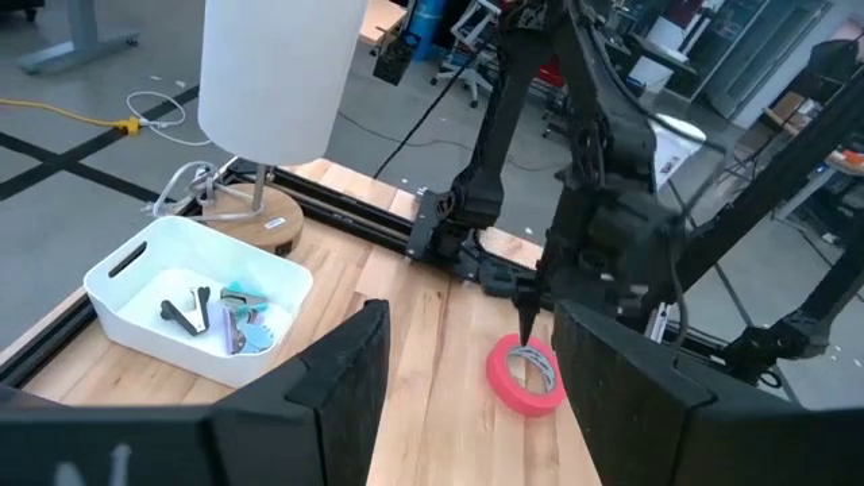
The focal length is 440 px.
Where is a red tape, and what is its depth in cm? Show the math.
Position in the image: (532, 404)
Edge pixels: (496, 344), (556, 404)
Apparent span = √((556 - 496)² + (404 - 344)²) = 85 px
Actual span ≈ 11.4 cm
Distance from the camera = focal length · actual span / apparent span = 440 · 11.4 / 85 = 59.0 cm
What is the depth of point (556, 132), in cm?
414.1
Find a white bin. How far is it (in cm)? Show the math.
Position in the image: (178, 257)
Edge pixels: (165, 361), (218, 232)
Apparent span = √((218 - 165)² + (361 - 232)²) = 139 px
Actual span ≈ 15.4 cm
Distance from the camera = focal length · actual span / apparent span = 440 · 15.4 / 139 = 48.7 cm
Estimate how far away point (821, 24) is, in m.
4.58
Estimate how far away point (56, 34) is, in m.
2.41
